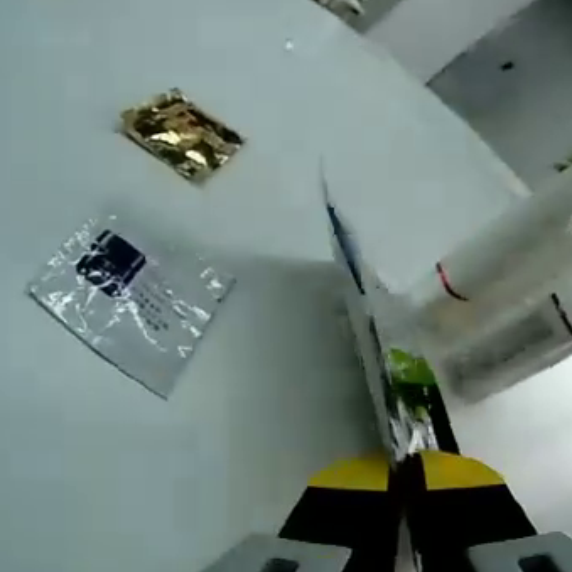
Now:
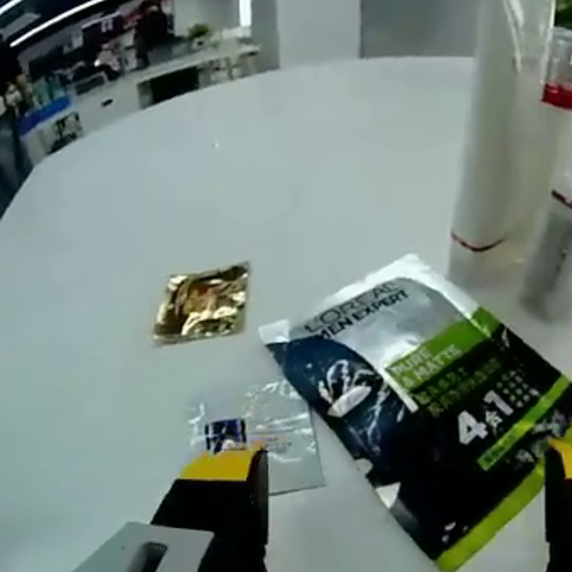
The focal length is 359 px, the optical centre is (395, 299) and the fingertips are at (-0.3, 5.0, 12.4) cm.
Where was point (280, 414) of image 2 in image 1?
[182, 291]
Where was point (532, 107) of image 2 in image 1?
out of view
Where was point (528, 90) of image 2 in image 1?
out of view
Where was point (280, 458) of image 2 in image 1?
[145, 330]
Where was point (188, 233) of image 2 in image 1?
[217, 74]
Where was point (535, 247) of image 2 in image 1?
[497, 327]
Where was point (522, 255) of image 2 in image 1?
[475, 327]
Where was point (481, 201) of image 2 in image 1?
[482, 259]
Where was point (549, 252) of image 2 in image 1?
[510, 338]
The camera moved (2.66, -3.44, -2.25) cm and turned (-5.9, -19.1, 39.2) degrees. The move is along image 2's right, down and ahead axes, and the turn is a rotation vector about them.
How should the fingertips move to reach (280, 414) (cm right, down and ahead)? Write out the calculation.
Same point in image 1: (182, 291)
Lens distortion: significant, but it mostly cancels in the depth
Without the rotation = (182, 291) rotated by (5.9, 19.1, -39.2) degrees = (340, 343)
Shift in y = 343 - 414 = -71 px
Pixels from centre = 343 - 299 = 44 px
Depth = (focal length · move down - pixels from centre · move ahead) / shift = (359 · (-3.44) - 44 · (-2.25)) / (-71) = (-1234.96 - (-99)) / (-71) = -1135.96 / (-71) = 16.0 cm
Right of the camera ≈ -5.5 cm
Down from the camera ≈ 5.5 cm
From the fingertips = (right, down, depth) - fingertips = (-5.5, 5.5, 16.0) - (-0.3, 5.0, 12.4) = (-5.2, 0.5, 3.6) cm
Between the fingers? no
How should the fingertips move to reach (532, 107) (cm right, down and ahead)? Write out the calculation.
Same point in image 1: out of view, so can't triangulate
Depth ≈ 15.4 cm
Right of the camera ≈ 7.0 cm
Down from the camera ≈ -9.8 cm
From the fingertips = (right, down, depth) - fingertips = (7.0, -9.8, 15.4) - (-0.3, 5.0, 12.4) = (7.3, -14.8, 3.0) cm
Between the fingers? no
